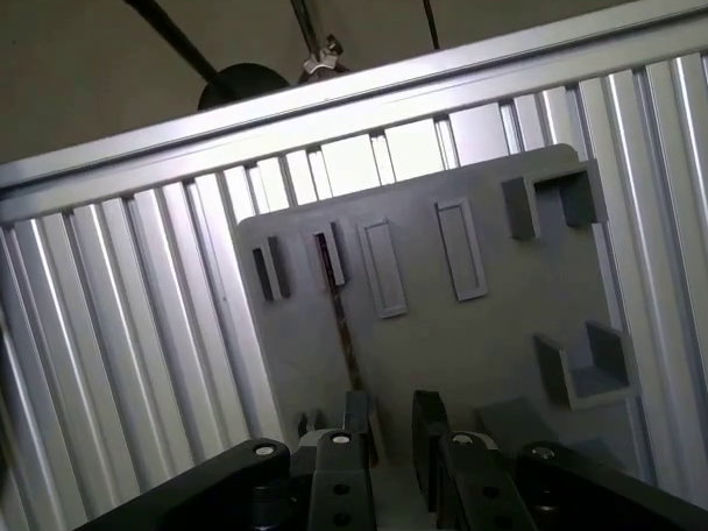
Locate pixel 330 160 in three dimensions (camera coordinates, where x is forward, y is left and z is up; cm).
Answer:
(27.9, 1.4, 6.4)

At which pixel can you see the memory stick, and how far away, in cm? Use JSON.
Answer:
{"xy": [344, 321], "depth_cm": 27.7}

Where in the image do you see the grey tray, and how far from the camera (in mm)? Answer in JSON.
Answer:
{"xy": [494, 334], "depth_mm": 274}

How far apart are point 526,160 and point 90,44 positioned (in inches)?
45.50

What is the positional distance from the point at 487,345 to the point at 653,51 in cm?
19.9

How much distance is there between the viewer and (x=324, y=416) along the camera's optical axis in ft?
0.92

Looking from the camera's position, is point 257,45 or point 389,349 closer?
point 389,349

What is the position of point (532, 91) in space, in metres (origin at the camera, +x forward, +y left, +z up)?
(0.272, -0.106, 0.104)

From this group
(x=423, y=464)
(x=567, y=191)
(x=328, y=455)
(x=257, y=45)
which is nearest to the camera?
(x=328, y=455)

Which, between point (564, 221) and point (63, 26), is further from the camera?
point (63, 26)

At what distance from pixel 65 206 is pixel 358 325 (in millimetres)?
197

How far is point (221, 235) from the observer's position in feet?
0.93

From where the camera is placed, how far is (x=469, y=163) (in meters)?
0.28

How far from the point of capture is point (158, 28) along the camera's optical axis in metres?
0.63

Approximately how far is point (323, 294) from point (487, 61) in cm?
16.8

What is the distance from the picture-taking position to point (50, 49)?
3.486 ft

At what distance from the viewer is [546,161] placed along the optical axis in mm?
267

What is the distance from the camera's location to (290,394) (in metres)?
0.28

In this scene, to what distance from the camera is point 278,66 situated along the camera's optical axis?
1049mm
